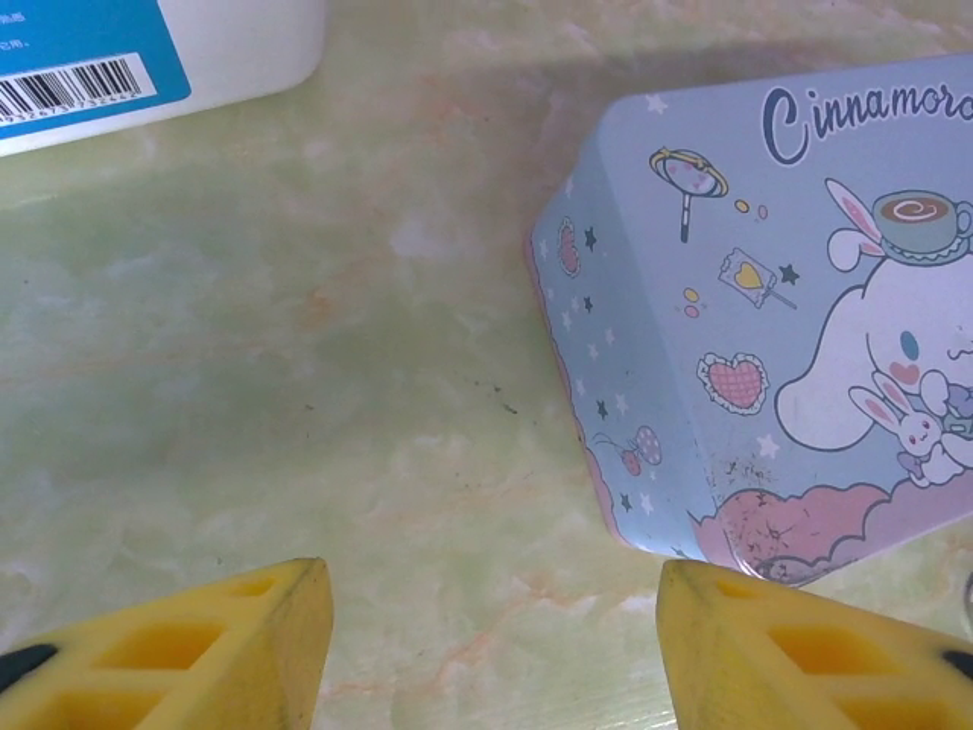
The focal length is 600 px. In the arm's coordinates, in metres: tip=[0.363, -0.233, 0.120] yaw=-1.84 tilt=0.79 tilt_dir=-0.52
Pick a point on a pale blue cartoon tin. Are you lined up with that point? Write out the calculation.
Pale blue cartoon tin: pixel (760, 306)
Spot straight below the gripper: (416, 532)
Gap right in the image ≈ 0.075 m
Gap up in the image ≈ 0.058 m
Image right, in the arm's axes = (cos(yaw), sin(yaw)) = (cos(-1.84), sin(-1.84)) = (-0.266, -0.964)
Image up, in the arm's axes = (-sin(yaw), cos(yaw)) = (0.964, -0.266)
Move = gap right * image right + gap up * image up = 0.075 * (-0.266, -0.964) + 0.058 * (0.964, -0.266) = (0.036, -0.088) m
Target = tip + move = (0.363, -0.233) + (0.036, -0.088) = (0.399, -0.321) m
Distance to move = sqrt(0.036^2 + (-0.088)^2) = 0.095 m
Lined up (within 0.02 m)? 0.095 >= 0.02, so no
